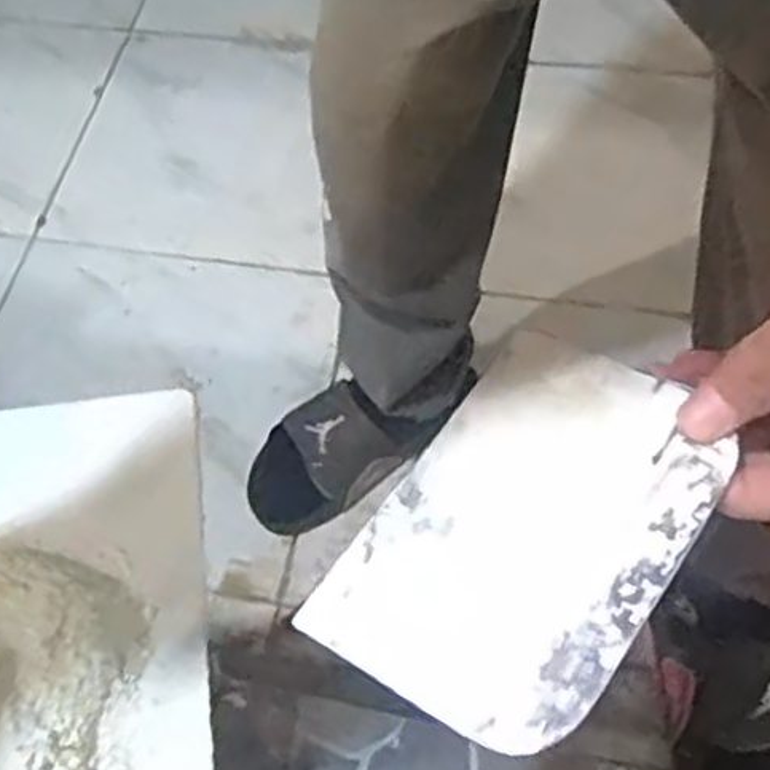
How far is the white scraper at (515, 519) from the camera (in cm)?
33.9
